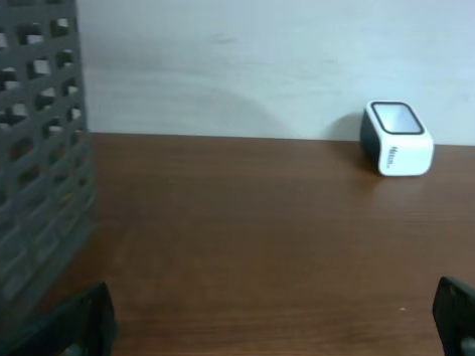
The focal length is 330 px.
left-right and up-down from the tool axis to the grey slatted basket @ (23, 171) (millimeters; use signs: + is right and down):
[-177, 22]
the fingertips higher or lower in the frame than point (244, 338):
higher
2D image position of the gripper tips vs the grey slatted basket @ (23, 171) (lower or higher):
lower
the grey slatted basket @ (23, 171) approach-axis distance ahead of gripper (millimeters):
136
